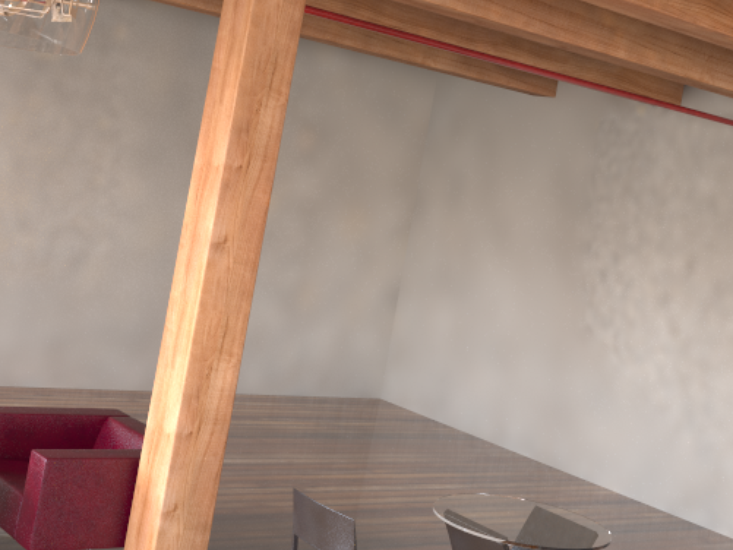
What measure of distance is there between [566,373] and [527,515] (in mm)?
5739

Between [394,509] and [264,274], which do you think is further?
[264,274]

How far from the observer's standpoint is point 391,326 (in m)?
12.9

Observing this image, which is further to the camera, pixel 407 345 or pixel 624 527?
pixel 407 345

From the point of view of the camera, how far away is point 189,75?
36.8 ft

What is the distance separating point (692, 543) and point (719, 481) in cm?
66

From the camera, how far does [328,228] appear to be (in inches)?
485

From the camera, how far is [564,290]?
11.1m

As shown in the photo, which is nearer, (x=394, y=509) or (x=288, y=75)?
(x=288, y=75)

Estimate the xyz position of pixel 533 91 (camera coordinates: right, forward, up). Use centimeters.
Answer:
(146, 1120, 160)

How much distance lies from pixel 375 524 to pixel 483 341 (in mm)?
3740

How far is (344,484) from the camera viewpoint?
9.28 metres

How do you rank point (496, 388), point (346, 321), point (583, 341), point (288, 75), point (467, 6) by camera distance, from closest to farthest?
point (288, 75) → point (467, 6) → point (583, 341) → point (496, 388) → point (346, 321)

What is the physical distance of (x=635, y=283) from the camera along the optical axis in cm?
1043

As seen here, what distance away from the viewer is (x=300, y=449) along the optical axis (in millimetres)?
10175

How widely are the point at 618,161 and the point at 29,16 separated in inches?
345

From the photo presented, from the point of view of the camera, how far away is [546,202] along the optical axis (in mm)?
11349

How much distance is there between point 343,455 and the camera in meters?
10.2

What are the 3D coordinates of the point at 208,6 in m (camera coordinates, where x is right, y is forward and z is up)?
(-1.13, 9.28, 1.92)

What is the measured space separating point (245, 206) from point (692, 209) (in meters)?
4.84

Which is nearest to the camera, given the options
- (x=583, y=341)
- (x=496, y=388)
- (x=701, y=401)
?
(x=701, y=401)

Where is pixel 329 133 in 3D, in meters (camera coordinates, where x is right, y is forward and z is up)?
(-0.34, 12.14, 1.32)

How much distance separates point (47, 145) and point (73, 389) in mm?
2032
